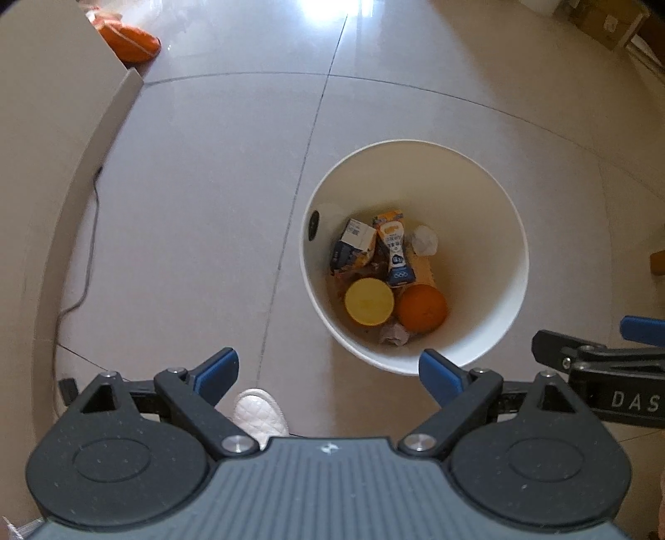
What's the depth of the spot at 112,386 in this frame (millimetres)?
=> 79
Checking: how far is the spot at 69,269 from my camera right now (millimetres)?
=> 557
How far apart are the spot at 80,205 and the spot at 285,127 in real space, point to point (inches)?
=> 21.2
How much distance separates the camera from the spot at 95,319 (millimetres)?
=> 541
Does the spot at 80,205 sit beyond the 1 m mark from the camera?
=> no
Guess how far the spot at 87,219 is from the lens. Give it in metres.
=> 0.573
